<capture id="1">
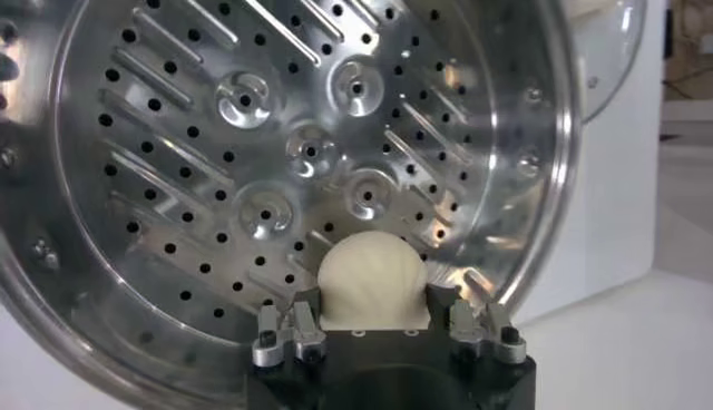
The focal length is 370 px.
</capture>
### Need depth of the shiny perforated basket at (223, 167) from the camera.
about 9.1 in

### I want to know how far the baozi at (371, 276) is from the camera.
about 9.0 in

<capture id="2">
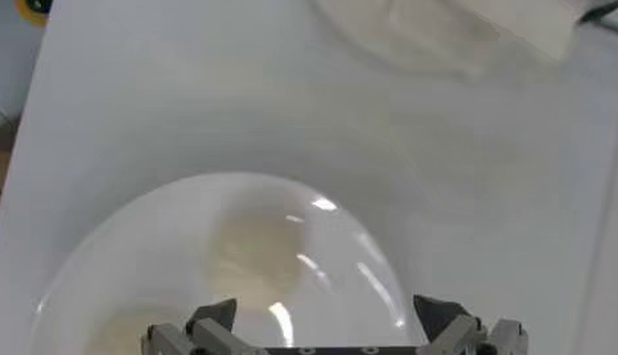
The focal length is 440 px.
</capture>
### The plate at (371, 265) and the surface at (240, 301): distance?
about 5.0 in

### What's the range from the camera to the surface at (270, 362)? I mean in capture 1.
about 5.7 in

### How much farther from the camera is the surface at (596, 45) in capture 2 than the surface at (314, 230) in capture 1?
10.0 in

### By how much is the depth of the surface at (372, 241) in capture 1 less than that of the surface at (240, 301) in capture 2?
5.6 in

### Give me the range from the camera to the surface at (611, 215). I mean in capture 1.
about 21.6 in

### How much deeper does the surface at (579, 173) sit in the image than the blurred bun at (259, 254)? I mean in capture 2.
about 4.7 in

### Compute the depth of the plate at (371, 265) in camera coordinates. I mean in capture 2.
about 16.1 in

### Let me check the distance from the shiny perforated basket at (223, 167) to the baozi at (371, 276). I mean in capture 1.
about 4.5 in

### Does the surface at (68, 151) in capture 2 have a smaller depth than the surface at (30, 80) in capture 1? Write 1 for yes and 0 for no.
0

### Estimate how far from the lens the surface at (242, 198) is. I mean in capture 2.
about 14.9 in

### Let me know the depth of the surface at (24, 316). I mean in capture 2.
about 13.1 in

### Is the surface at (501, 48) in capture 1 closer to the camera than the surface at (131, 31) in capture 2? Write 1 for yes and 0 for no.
1

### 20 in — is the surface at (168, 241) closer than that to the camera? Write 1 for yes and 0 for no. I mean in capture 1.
1

